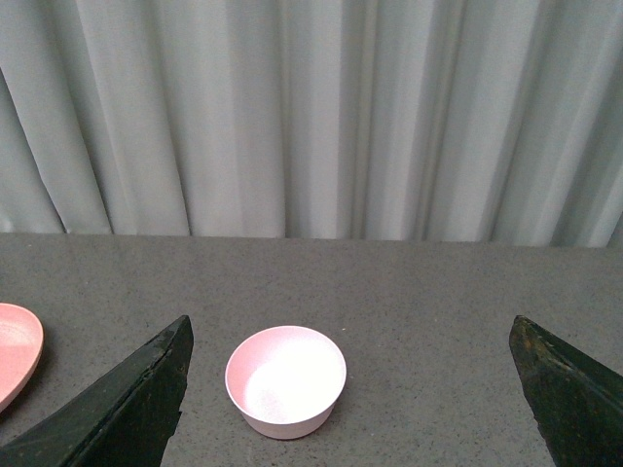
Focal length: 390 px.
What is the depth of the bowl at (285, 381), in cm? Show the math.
True span ≈ 12.2 cm
Edges: (245, 419), (327, 337)
Apparent span = √((327 - 245)² + (419 - 337)²) = 116 px
Depth = focal length × true span / apparent span = 390 × 12.2 / 116 = 41.0 cm
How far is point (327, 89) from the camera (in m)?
0.574
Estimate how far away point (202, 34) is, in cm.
53.6
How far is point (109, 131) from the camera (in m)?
0.587
